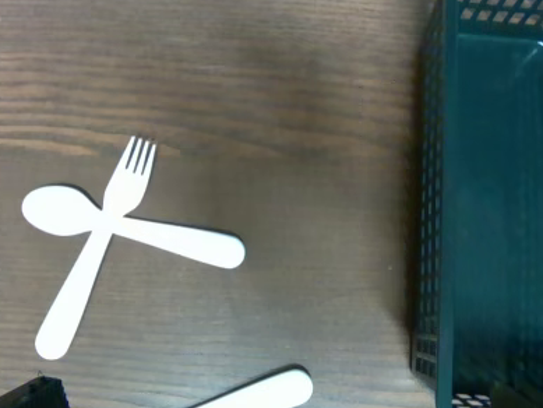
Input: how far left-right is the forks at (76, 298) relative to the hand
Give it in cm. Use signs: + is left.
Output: 13.4
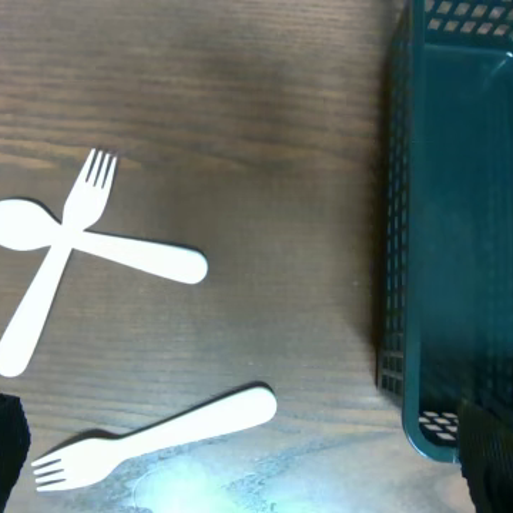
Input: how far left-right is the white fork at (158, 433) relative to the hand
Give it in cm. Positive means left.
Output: 4.9
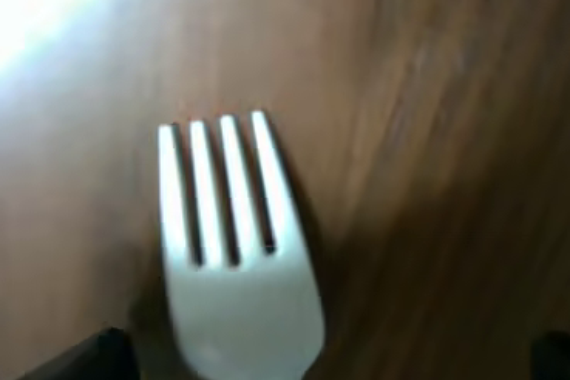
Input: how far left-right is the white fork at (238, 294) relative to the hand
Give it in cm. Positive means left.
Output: 1.5
